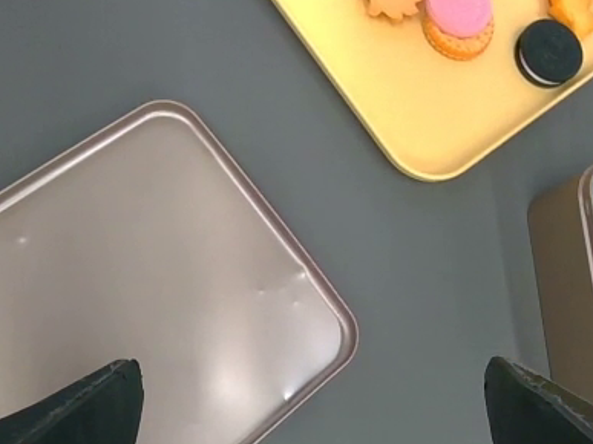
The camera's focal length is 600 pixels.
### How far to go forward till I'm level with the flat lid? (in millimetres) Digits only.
119

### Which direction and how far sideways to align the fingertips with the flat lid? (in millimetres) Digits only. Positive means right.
-105

